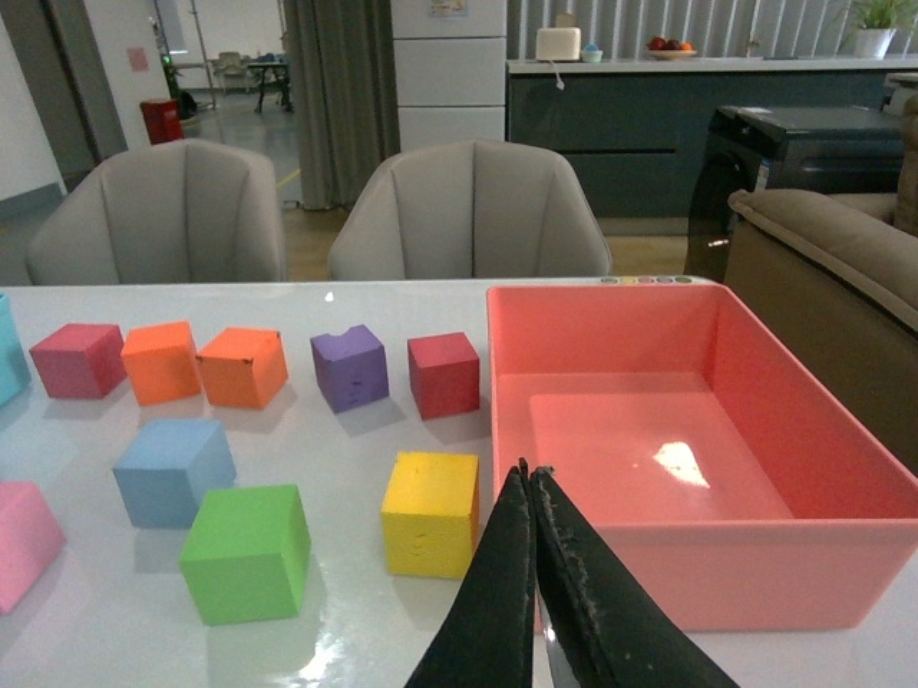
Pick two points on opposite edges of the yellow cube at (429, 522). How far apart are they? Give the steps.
True size ≈ 8.6 cm
Endpoints: (426, 576), (433, 451)
Size in the image = √((433 − 426)² + (576 − 451)²) = 125 px
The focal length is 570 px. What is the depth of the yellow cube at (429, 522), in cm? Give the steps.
Depth = focal length × true size / size in the image = 570 × 8.6 / 125 = 39.2 cm
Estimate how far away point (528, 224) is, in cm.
103.8
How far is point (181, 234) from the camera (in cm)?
106.5
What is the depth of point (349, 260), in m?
0.947
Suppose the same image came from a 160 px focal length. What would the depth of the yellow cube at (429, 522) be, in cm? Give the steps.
Depth = focal length × true size / size in the image = 160 × 8.6 / 125 = 11.0 cm
